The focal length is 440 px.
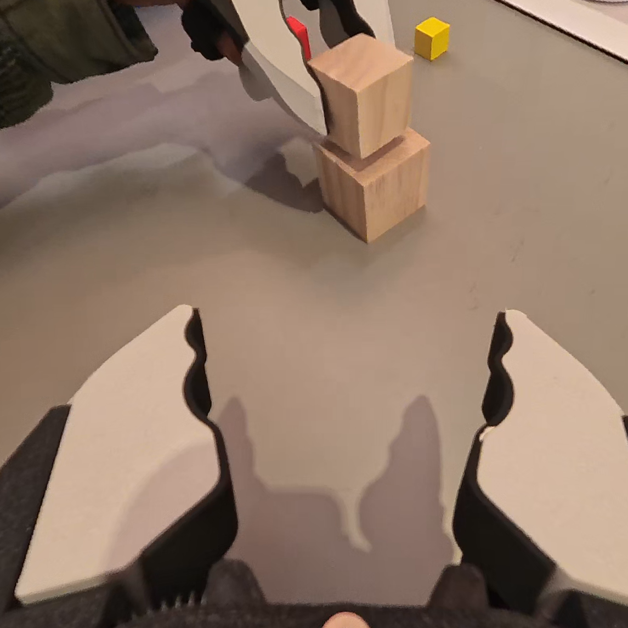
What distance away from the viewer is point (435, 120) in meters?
0.34

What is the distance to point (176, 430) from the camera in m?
0.08

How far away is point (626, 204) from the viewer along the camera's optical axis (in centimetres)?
27.5

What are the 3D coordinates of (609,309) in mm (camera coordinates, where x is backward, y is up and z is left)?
(-242, 2, -171)

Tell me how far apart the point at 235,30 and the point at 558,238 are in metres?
0.21

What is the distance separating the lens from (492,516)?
64 mm

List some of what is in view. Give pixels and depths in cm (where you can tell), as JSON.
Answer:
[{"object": "light wooden cube", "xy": [369, 96], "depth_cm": 22.0}, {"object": "bigger wooden cube", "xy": [378, 187], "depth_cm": 25.8}, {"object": "grey table", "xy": [621, 267], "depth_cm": 25.3}, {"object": "small yellow cube", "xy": [431, 38], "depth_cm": 36.1}, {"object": "red cube", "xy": [299, 33]}]

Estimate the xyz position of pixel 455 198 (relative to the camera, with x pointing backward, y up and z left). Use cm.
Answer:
(-30.0, 7.8, -9.8)

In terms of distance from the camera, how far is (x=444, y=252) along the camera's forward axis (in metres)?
0.28

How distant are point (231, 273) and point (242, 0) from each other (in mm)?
145

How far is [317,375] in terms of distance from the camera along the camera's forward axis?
25.2 centimetres

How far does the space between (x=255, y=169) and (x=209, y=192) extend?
0.04 meters

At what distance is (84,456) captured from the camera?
3.06 inches

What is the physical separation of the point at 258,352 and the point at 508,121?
0.25 m

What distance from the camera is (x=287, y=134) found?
35.8cm
